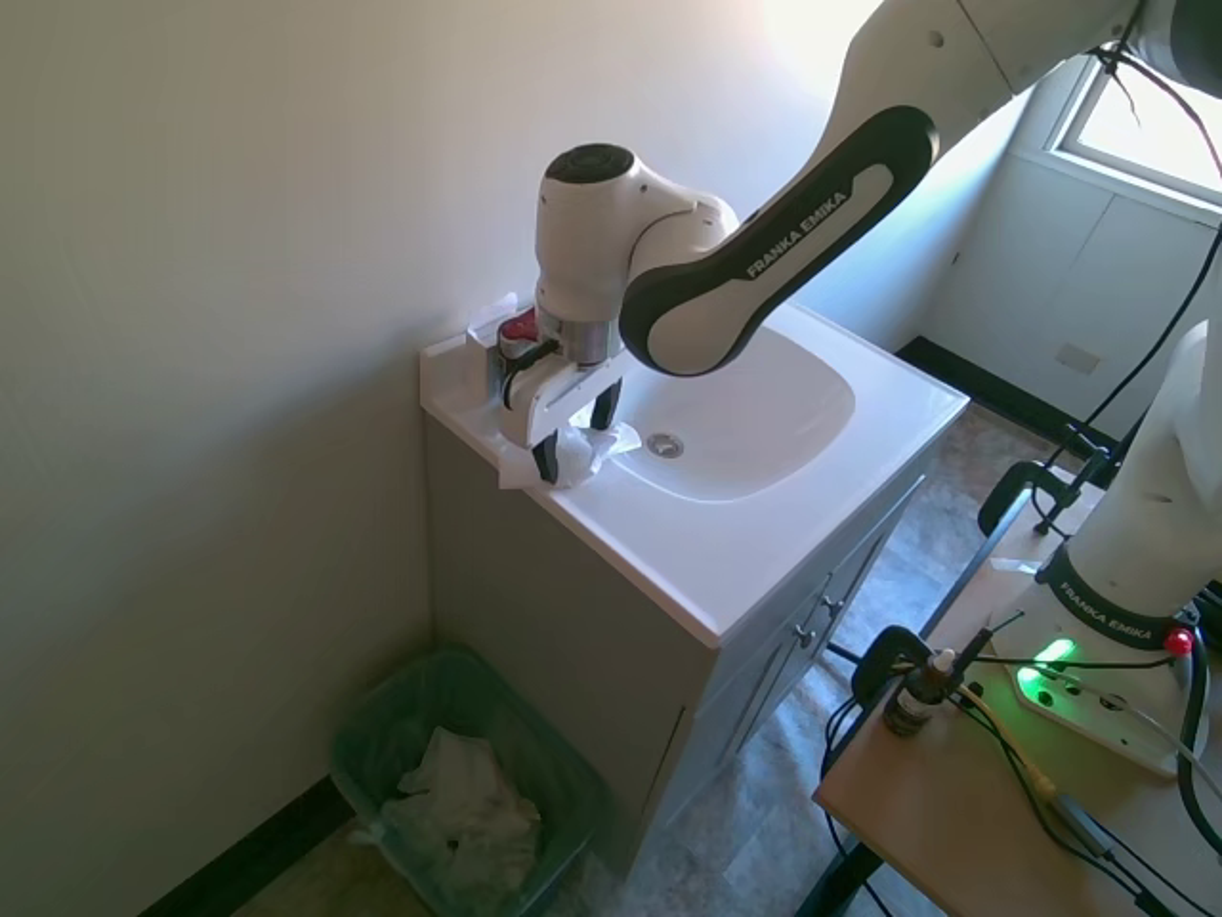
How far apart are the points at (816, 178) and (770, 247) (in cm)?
5.2
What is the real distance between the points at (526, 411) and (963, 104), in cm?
41.0
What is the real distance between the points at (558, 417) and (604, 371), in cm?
7.1
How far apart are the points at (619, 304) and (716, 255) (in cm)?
14.2
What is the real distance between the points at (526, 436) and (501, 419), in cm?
3.0
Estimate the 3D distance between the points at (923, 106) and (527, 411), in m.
0.389
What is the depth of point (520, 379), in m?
0.679
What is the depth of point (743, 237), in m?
0.536
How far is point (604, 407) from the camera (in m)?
0.839
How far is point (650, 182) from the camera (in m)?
0.607
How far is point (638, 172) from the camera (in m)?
0.601
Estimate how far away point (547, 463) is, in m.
0.797
